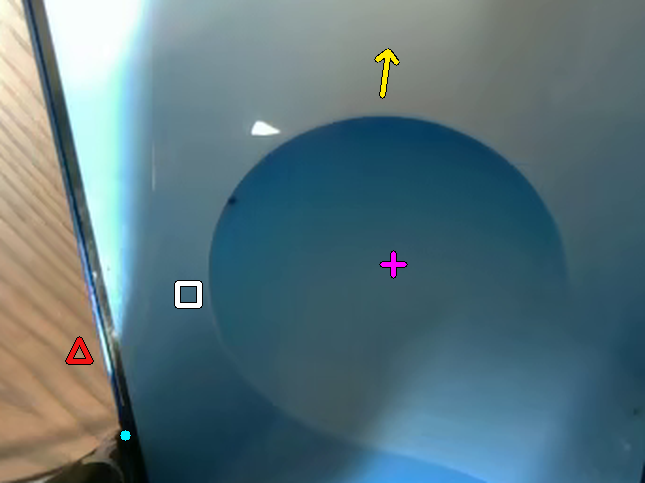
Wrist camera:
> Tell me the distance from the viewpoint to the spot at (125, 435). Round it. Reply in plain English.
Estimated at 4 inches.
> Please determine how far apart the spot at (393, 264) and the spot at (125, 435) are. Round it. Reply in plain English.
Approximately 2 inches.
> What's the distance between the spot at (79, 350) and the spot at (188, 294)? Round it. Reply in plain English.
Looks like 6 inches.
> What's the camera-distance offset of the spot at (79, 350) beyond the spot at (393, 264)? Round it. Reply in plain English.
Just about 5 inches.
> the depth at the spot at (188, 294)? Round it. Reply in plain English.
Around 3 inches.
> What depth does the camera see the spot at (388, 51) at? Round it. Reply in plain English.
I'd estimate 3 inches.
